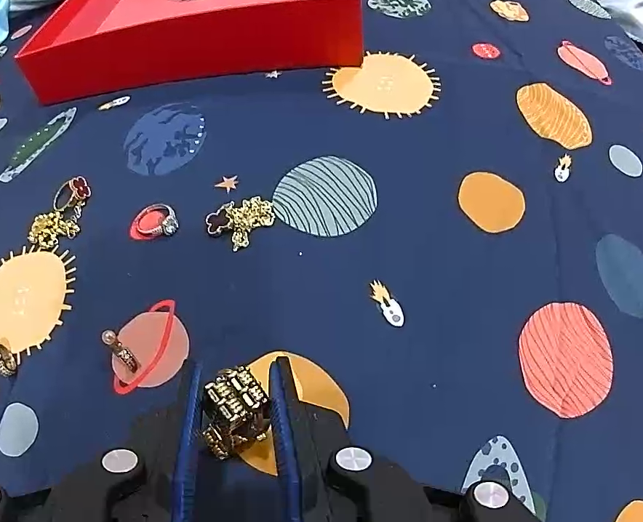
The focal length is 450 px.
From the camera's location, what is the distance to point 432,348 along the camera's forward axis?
0.17 m

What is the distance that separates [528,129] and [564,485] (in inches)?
7.21

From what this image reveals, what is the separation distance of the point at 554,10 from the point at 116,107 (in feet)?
1.24

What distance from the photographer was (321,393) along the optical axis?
0.16 meters

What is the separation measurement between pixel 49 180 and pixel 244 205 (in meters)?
0.13

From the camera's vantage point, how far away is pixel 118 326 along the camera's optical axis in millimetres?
180

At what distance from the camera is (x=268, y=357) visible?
170 mm

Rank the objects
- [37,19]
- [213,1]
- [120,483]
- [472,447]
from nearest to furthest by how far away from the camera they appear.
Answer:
[120,483] < [472,447] < [213,1] < [37,19]

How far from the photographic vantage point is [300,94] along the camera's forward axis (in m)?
0.26

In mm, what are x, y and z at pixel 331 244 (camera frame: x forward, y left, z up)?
(196, -4, 7)

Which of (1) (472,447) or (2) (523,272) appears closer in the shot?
(1) (472,447)

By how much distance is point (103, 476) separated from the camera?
6.3 centimetres

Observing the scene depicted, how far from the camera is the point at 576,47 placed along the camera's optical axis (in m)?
0.28

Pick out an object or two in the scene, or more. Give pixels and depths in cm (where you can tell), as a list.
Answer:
- chunky gold bracelet (234, 412)
- red tray (198, 59): 25.9 cm

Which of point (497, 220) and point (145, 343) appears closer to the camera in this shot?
point (145, 343)

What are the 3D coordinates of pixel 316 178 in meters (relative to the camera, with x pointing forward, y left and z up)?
(0.218, 0.002, 0.040)

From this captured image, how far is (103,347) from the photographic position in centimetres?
17.4

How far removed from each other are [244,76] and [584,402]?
0.26 metres
